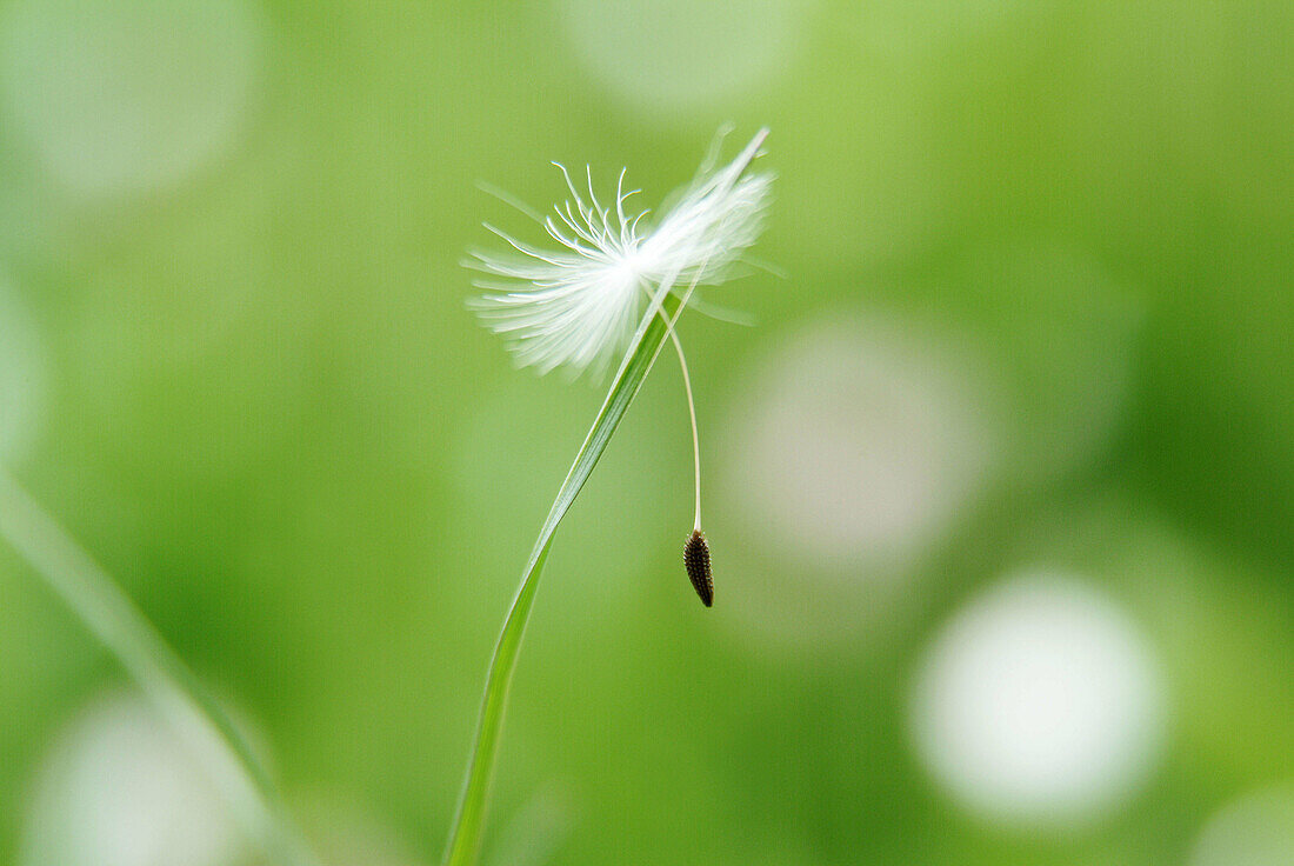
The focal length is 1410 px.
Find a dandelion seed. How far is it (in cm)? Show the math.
Pixel: (620, 281)
Opposite edges: (551, 371), (764, 130)
Size in the image = √((764 − 551)² + (371 − 130)²) = 322 px
Actual size ≈ 1.5 cm
Depth = focal length × actual size / size in the image = 1410 × 1.5 / 322 = 6.6 cm
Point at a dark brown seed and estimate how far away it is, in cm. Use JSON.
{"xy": [699, 566], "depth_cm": 5.4}
